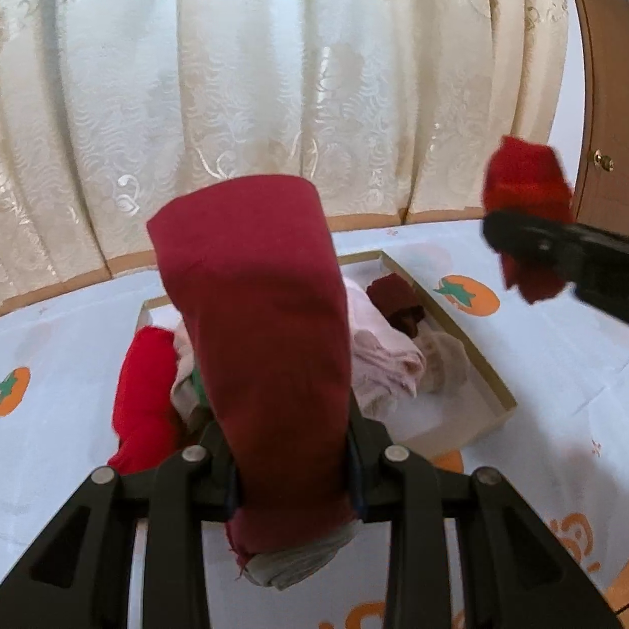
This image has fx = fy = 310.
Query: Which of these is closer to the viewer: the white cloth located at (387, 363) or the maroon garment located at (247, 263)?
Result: The maroon garment is nearer.
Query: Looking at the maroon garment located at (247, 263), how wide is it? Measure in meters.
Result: It's about 0.046 m across.
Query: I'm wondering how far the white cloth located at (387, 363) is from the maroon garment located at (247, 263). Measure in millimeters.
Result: I get 144 mm.
